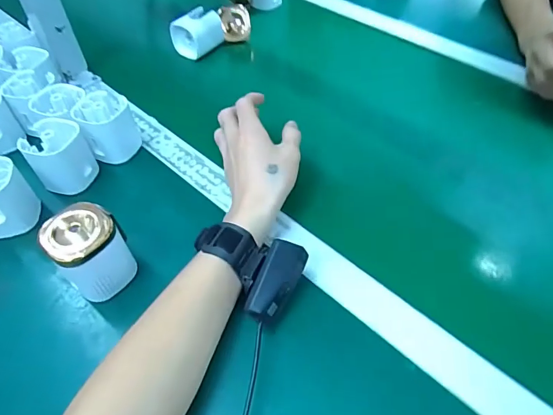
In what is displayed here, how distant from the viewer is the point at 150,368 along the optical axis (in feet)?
0.925

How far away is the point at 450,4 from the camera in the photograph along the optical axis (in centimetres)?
83.6

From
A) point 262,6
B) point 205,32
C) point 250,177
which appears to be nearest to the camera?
point 250,177

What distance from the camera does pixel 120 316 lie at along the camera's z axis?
0.389 meters

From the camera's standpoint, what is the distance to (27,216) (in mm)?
437

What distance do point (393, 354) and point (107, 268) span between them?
0.264 meters

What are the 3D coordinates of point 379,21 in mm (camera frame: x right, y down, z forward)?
(178, -323, 703)

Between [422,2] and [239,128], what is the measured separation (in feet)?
2.178

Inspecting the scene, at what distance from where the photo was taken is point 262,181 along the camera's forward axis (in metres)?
0.392

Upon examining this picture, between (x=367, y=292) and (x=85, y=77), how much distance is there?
504 mm

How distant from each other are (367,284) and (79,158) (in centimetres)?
33.9

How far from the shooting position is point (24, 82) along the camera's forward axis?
496 mm

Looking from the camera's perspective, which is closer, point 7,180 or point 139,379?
point 139,379

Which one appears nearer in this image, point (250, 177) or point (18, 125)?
point (250, 177)

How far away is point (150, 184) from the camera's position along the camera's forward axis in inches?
18.77

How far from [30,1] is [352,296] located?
534mm

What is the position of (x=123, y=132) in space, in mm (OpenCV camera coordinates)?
(-183, -89, 495)

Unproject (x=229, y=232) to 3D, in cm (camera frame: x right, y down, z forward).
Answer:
(-4.0, 2.1, 35.6)

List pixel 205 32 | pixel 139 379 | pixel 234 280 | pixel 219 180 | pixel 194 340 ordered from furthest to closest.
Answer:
pixel 205 32
pixel 219 180
pixel 234 280
pixel 194 340
pixel 139 379

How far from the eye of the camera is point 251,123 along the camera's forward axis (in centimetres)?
42.2

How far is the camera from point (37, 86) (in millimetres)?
498

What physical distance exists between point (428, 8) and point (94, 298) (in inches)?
33.56

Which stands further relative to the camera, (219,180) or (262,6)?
(262,6)
